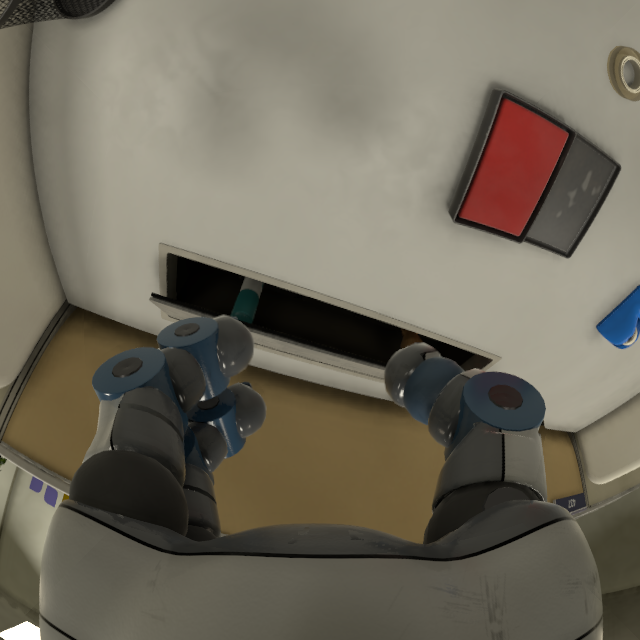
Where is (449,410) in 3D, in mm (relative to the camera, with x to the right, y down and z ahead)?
(37, 26, 78)

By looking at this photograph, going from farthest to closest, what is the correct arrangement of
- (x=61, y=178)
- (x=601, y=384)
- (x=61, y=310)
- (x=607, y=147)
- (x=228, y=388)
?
(x=601, y=384)
(x=61, y=310)
(x=61, y=178)
(x=607, y=147)
(x=228, y=388)

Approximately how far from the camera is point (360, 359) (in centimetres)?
29.2

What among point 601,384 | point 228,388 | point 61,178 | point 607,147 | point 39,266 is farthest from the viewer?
point 601,384

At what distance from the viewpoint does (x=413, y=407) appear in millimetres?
91

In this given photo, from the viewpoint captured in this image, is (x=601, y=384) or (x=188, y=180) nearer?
(x=188, y=180)

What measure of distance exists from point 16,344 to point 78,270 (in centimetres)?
12.8

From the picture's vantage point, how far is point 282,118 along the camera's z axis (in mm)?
174

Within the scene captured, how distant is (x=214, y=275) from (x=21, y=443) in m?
0.365

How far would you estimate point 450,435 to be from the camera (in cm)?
7.8

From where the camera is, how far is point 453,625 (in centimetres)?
1.7

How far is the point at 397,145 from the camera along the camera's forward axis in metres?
0.182

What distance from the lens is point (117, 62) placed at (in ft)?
0.420

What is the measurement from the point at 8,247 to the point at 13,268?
0.028m

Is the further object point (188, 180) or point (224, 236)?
point (224, 236)

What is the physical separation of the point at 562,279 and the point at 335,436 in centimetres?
35.3

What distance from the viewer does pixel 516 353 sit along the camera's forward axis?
13.61 inches

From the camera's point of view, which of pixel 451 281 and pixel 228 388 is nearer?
pixel 228 388

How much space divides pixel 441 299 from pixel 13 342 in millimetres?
501

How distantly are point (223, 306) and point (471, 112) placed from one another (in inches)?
13.81

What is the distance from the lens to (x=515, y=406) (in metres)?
0.067

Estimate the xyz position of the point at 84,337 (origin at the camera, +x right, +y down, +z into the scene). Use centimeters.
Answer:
(-34.2, 2.5, 34.3)

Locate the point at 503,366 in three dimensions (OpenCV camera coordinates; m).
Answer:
(0.261, 0.066, 0.369)
